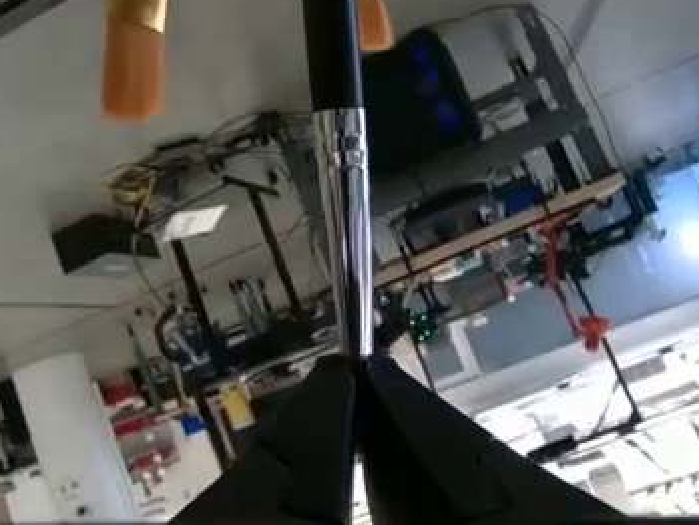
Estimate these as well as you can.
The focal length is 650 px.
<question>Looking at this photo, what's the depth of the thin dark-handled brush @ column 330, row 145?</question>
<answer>0.098 metres.</answer>
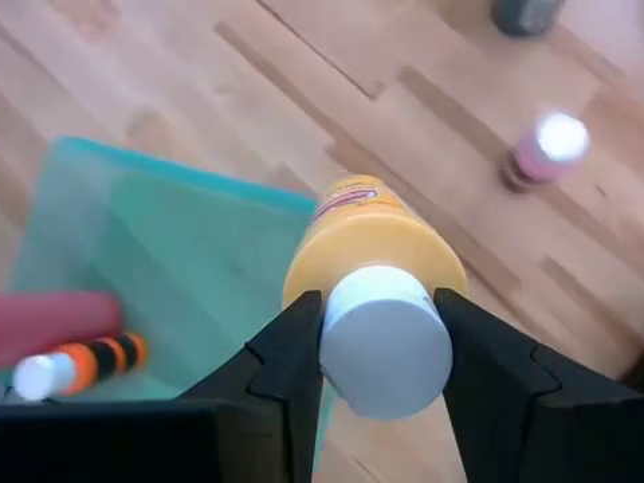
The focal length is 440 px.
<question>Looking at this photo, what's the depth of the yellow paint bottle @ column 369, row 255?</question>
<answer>0.108 metres.</answer>
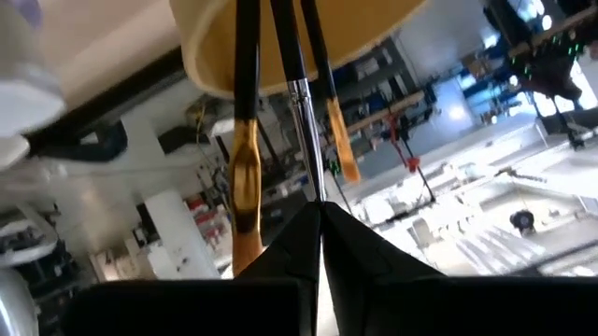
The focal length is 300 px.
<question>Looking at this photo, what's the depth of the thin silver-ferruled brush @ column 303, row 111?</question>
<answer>0.102 metres.</answer>
